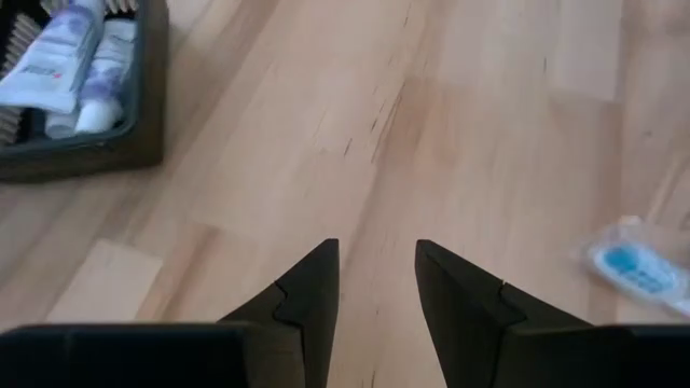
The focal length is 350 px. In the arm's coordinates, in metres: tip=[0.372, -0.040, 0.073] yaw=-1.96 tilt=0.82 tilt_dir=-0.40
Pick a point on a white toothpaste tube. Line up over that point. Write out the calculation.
White toothpaste tube: at (41, 84)
Going straight down, the gripper lands at: (366, 303)
Offset right in the image ≈ -0.182 m
Offset up in the image ≈ 0.111 m
Image right, in the arm's axes = (cos(yaw), sin(yaw)) = (cos(-1.96), sin(-1.96)) = (-0.379, -0.925)
Image up, in the arm's axes = (-sin(yaw), cos(yaw)) = (0.925, -0.379)
Move = offset right · image right + offset up · image up = -0.182 · (-0.379, -0.925) + 0.111 · (0.925, -0.379) = (0.172, 0.126) m
Target = tip + move = (0.372, -0.040) + (0.172, 0.126) = (0.544, 0.086) m
Length of the move = √(0.172² + 0.126²) = 0.213 m
Lined up to begin with (within 0.02 m)? 0.213 ≥ 0.02, so no
